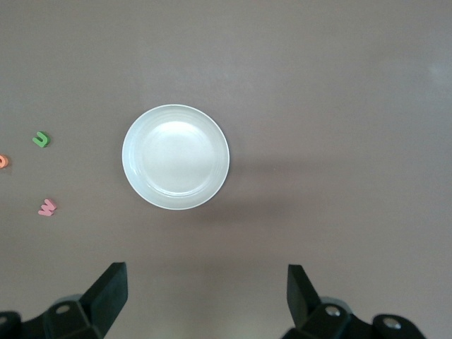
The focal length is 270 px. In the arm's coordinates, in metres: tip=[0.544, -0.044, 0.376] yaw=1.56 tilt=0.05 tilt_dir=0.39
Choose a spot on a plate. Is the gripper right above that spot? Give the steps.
Plate: at (174, 147)
Spot straight below the gripper: (216, 170)
Gap right in the picture: about -0.079 m
Gap up in the picture: about 0.044 m
Picture right, in the arm's axes = (cos(yaw), sin(yaw)) = (cos(1.56), sin(1.56)) = (0.011, 1.000)
Picture up, in the arm's axes = (-sin(yaw), cos(yaw)) = (-1.000, 0.011)
Move = gap right * picture right + gap up * picture up = -0.079 * (0.011, 1.000) + 0.044 * (-1.000, 0.011) = (-0.045, -0.079) m
New position = tip + move = (0.544, -0.044) + (-0.045, -0.079) = (0.499, -0.123) m
Length of the move = sqrt((-0.045)^2 + (-0.079)^2) = 0.091 m
Lined up (within 0.02 m)? 0.091 >= 0.02, so no
